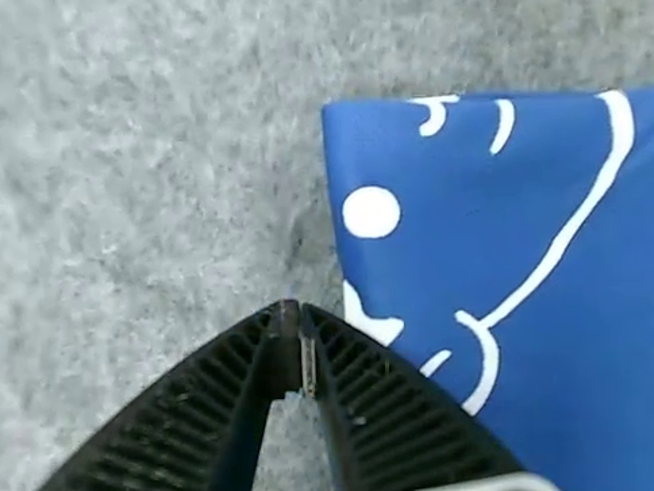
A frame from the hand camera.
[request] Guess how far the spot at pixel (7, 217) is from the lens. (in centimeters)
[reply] Maybe 14.1 cm.
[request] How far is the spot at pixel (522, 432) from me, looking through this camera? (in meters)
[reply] About 0.138 m from the camera.
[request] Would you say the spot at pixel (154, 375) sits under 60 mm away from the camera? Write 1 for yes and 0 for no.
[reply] 0
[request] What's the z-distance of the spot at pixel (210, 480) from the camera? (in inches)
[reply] The depth is 3.3 in.
